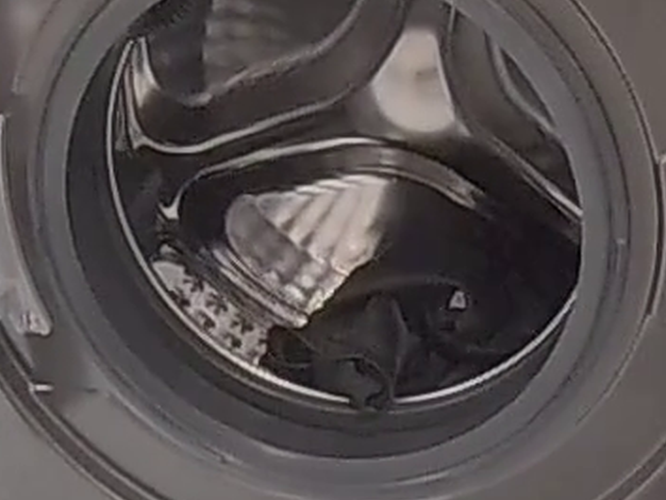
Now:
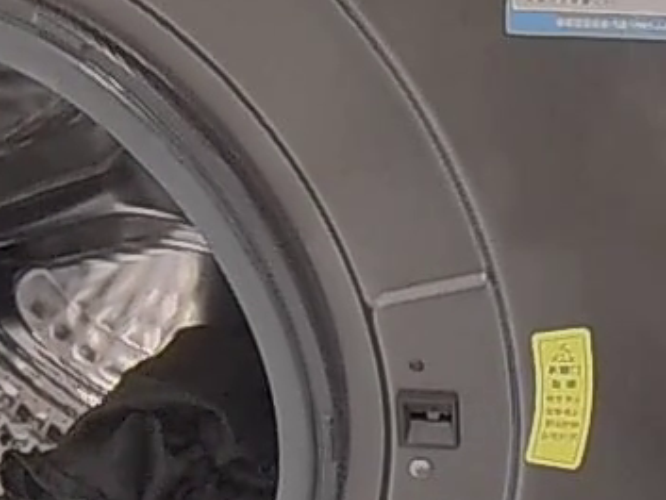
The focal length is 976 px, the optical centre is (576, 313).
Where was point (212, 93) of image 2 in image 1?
[562, 10]
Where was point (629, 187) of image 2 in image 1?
out of view
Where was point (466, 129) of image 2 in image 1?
out of view
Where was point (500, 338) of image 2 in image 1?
out of view
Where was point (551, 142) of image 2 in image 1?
out of view
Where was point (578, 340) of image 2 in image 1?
out of view
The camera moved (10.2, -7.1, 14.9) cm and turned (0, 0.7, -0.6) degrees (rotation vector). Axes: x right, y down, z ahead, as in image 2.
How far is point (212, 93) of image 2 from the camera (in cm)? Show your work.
Same point in image 1: (562, 10)
Lens distortion: too large to triangulate
Depth ≈ 28.9 cm
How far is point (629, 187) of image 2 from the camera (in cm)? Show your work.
Same point in image 1: out of view, so can't triangulate
Depth ≈ 29.0 cm
